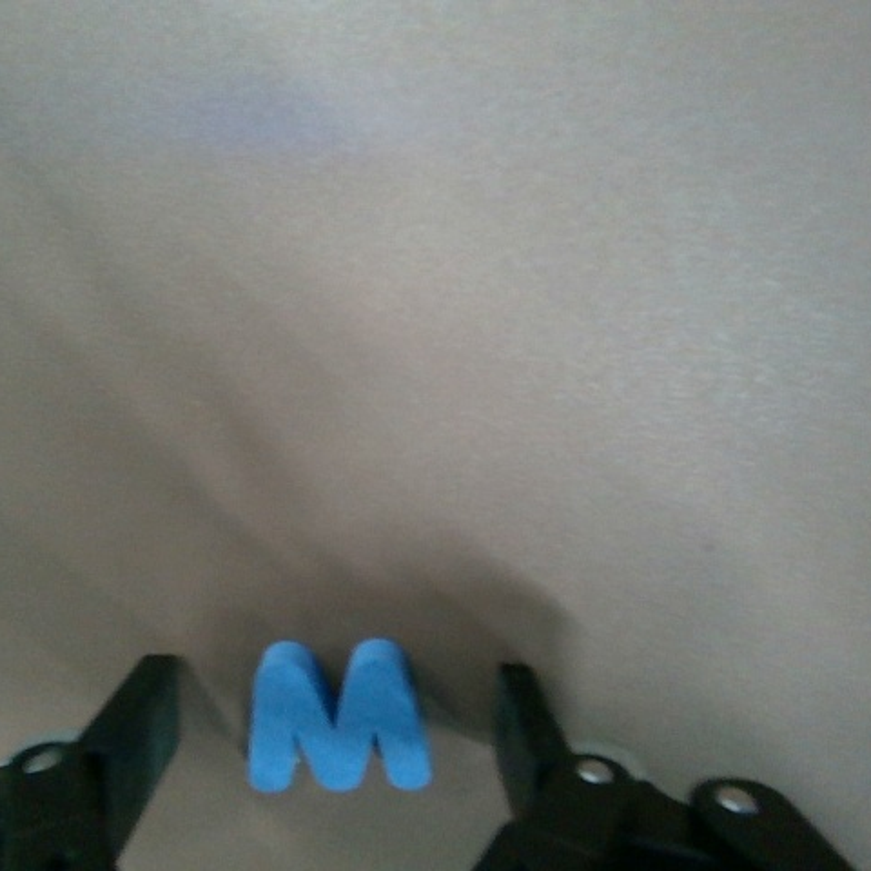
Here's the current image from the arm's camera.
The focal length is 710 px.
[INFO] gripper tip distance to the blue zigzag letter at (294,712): 0.9 in
